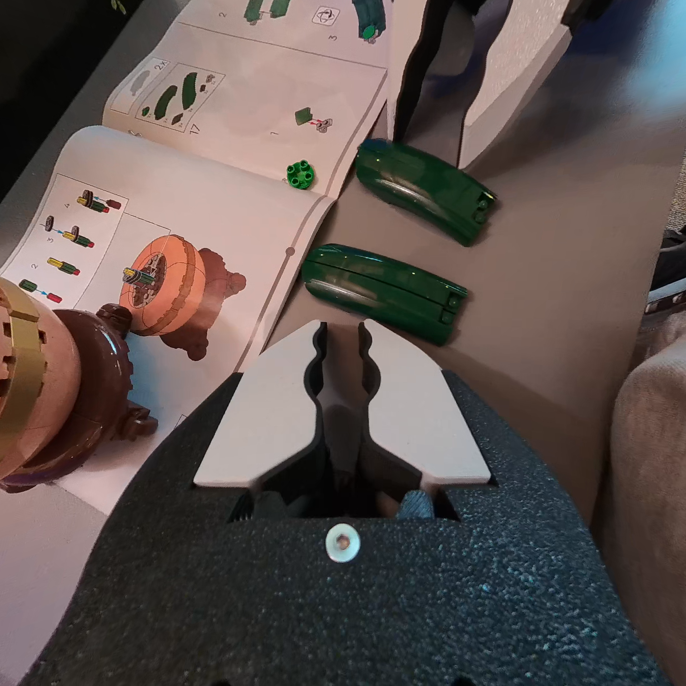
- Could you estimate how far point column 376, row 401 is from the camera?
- 83 mm.
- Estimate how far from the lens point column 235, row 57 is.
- 199 mm.
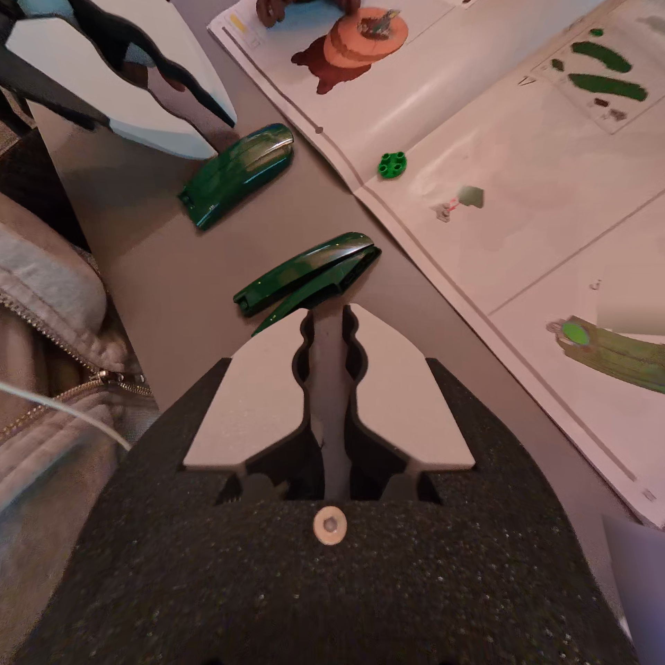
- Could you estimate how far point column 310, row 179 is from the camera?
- 170 mm.
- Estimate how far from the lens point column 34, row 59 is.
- 130 mm.
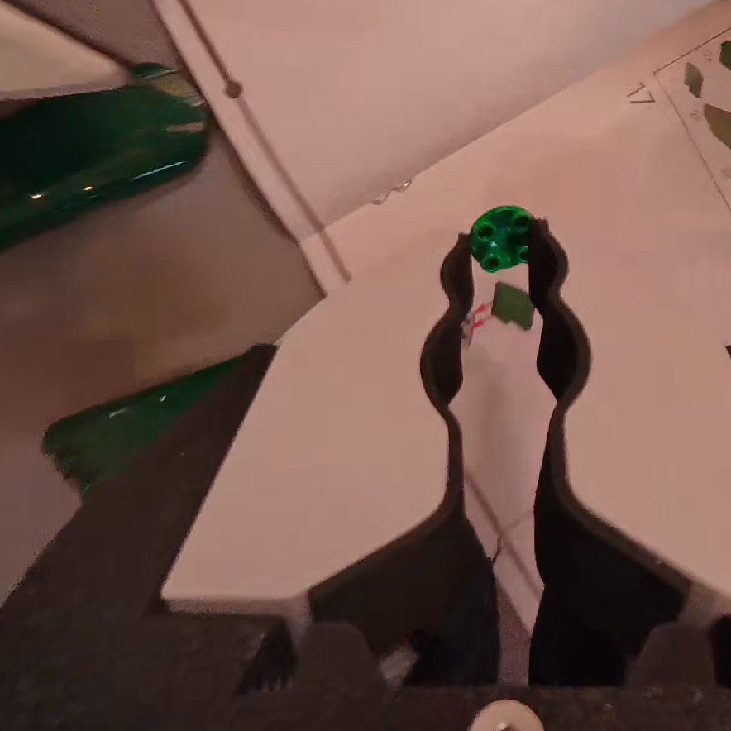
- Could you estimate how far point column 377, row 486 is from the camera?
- 77 mm.
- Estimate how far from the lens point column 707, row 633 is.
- 60 mm.
